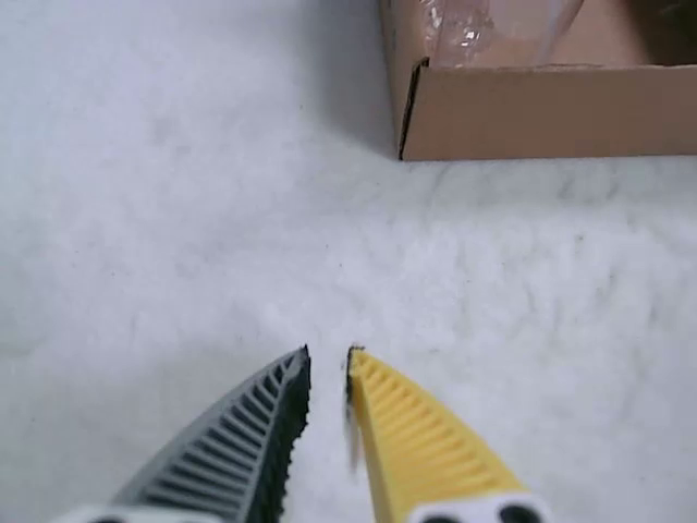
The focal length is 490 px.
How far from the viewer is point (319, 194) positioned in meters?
0.232

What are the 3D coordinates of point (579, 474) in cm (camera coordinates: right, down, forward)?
(9.4, 8.4, 19.5)

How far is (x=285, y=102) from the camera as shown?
9.87 inches

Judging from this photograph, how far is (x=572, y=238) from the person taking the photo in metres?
0.231

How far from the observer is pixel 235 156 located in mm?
238

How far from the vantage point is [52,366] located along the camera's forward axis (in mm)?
202

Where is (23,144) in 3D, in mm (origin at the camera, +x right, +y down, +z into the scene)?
(-152, -55, 236)

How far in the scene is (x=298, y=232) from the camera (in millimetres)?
226

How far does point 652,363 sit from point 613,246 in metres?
0.054

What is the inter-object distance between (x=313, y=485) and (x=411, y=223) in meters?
0.119

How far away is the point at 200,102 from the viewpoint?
249 millimetres

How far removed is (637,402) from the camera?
206 millimetres

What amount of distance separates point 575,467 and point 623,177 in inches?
5.47

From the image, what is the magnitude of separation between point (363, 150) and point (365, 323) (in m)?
0.085

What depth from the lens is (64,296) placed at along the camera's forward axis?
210 millimetres

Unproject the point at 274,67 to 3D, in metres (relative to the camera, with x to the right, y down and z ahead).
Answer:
(-0.035, -0.102, 0.260)

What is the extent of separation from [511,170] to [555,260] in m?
0.050

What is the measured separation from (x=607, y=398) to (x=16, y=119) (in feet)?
0.983
